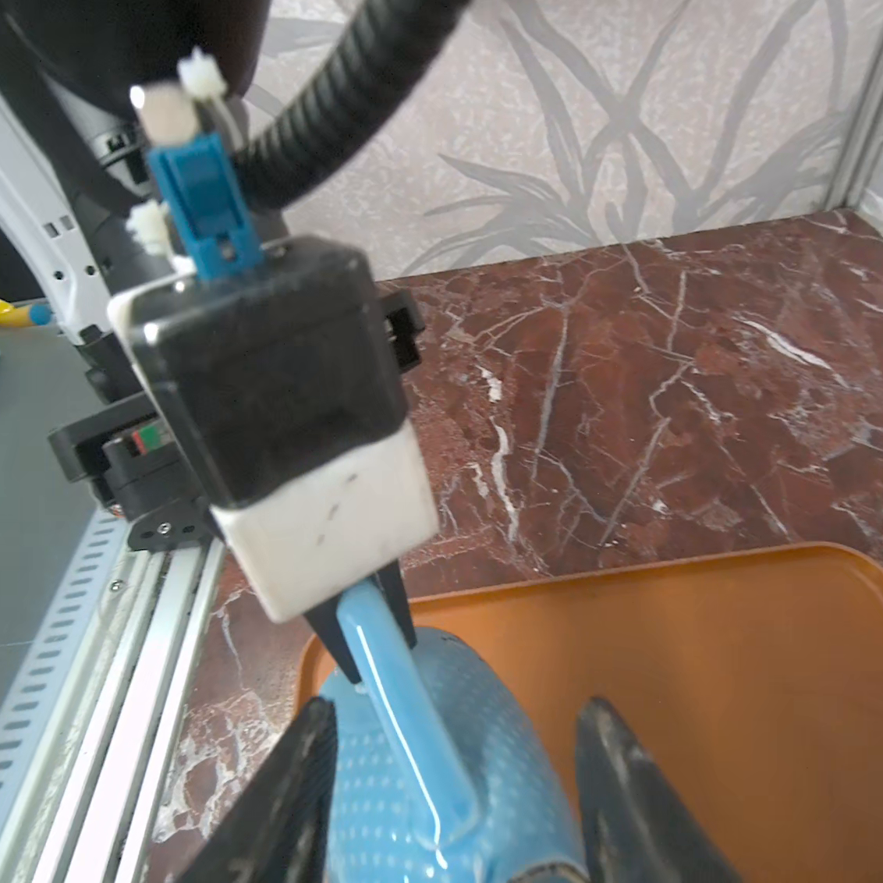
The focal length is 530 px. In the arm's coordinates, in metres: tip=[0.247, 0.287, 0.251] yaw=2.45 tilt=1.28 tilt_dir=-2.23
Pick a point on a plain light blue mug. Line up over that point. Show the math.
Plain light blue mug: pixel (450, 803)
Going straight down, the gripper lands at: (466, 798)
Error right in the image ≈ -0.004 m
Error up in the image ≈ -0.001 m
Image right, in the arm's axes = (cos(yaw), sin(yaw)) = (cos(2.45), sin(2.45)) = (-0.770, 0.638)
Image up, in the arm's axes = (-sin(yaw), cos(yaw)) = (-0.638, -0.770)
Move = error right · image right + error up · image up = -0.004 · (-0.770, 0.638) + (-0.001) · (-0.638, -0.770) = (0.004, -0.002) m
Target = tip + move = (0.247, 0.287) + (0.004, -0.002) = (0.251, 0.285) m
Length of the move = √(0.004² + (-0.002)²) = 0.004 m
Lined up before moving (within 0.02 m)? 0.004 < 0.02, so yes
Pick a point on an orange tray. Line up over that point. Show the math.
Orange tray: pixel (809, 718)
Going straight down, the gripper lands at: (466, 798)
Error right in the image ≈ 0.180 m
Error up in the image ≈ 0.070 m
Image right, in the arm's axes = (cos(yaw), sin(yaw)) = (cos(2.45), sin(2.45)) = (-0.770, 0.638)
Image up, in the arm's axes = (-sin(yaw), cos(yaw)) = (-0.638, -0.770)
Move = error right · image right + error up · image up = 0.180 · (-0.770, 0.638) + 0.070 · (-0.638, -0.770) = (-0.183, 0.061) m
Target = tip + move = (0.247, 0.287) + (-0.183, 0.061) = (0.064, 0.348) m
Length of the move = √((-0.183)² + 0.061²) = 0.193 m
Lined up before moving (within 0.02 m)? 0.193 ≥ 0.02, so no
